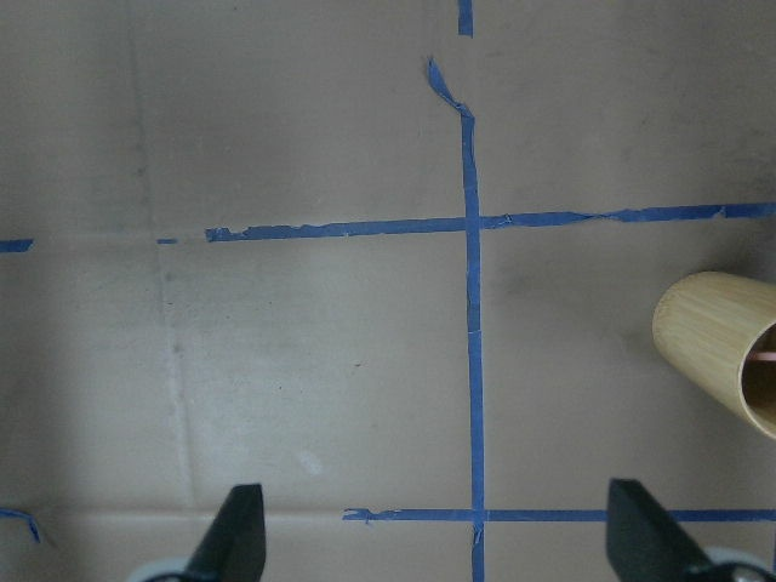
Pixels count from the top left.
Q1. whats the distance to the tan wooden cup at (715, 320) from the gripper fingers
In cm, please. Answer in a sentence.
A1. The tan wooden cup at (715, 320) sits 25.3 cm from the gripper's fingertips.

